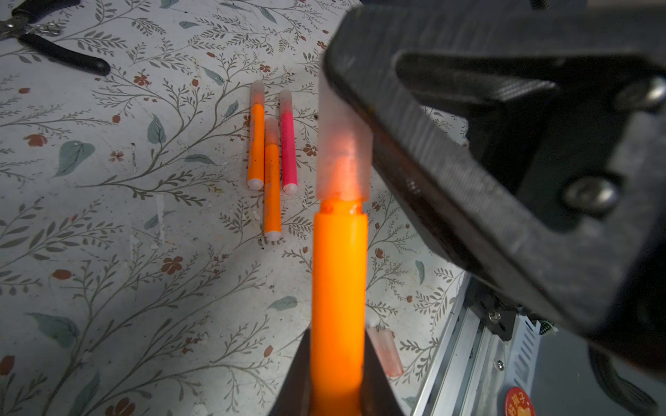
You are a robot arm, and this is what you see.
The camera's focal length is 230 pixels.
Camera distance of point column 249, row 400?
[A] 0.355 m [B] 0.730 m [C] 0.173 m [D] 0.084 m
[C]

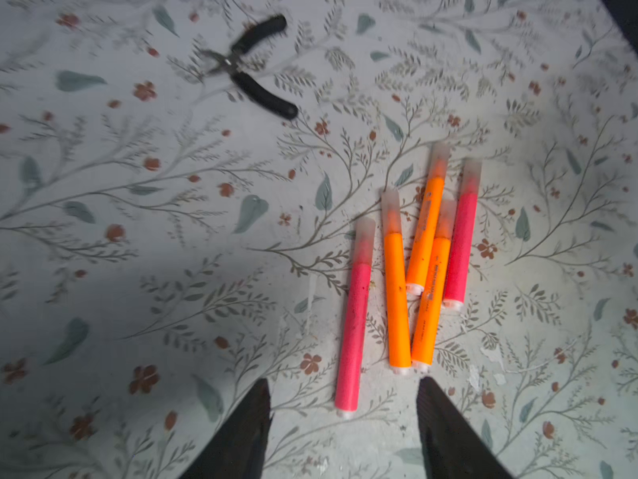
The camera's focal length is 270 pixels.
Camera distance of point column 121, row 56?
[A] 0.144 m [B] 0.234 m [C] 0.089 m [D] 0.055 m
[B]

